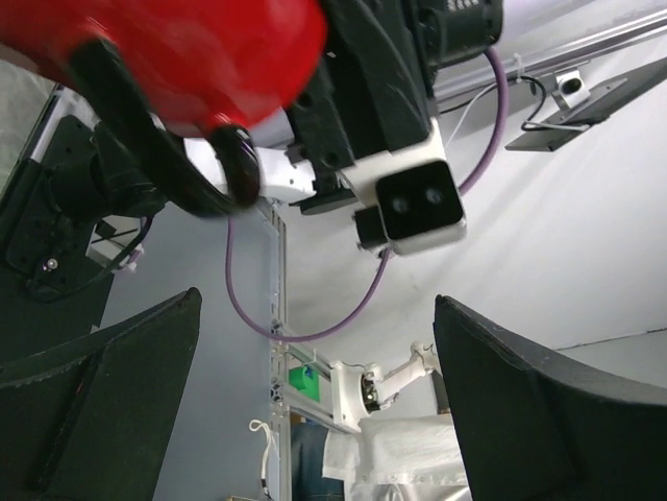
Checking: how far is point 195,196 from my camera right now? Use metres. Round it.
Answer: It's 0.11 m away.
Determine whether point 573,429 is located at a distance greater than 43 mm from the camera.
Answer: yes
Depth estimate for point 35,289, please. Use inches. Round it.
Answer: About 14 in.
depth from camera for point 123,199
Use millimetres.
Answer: Depth: 372 mm.
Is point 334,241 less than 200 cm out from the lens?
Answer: yes
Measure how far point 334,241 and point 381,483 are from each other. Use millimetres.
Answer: Close to 618 mm.
